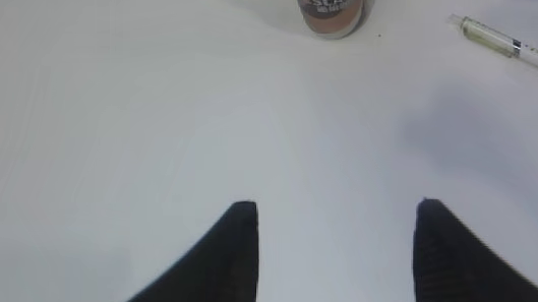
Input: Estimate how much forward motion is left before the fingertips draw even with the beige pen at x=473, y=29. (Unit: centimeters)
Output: 30.9 centimeters
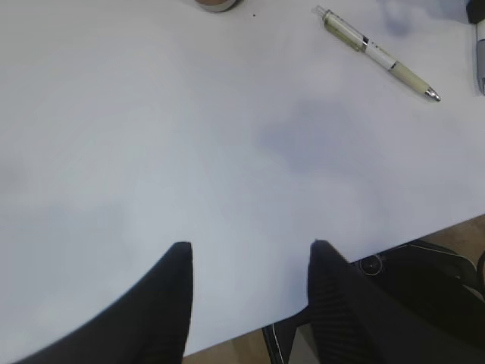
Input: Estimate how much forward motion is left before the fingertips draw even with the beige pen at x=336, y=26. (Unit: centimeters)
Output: 28.6 centimeters
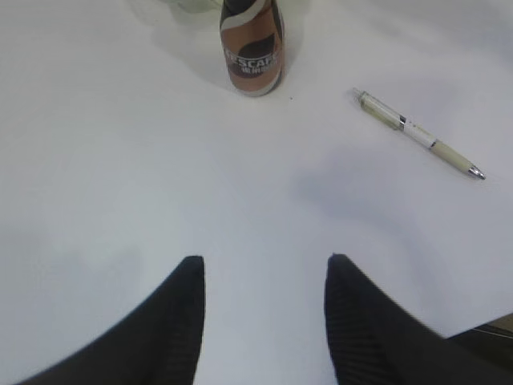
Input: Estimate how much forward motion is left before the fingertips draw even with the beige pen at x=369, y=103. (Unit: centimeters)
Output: 28.9 centimeters
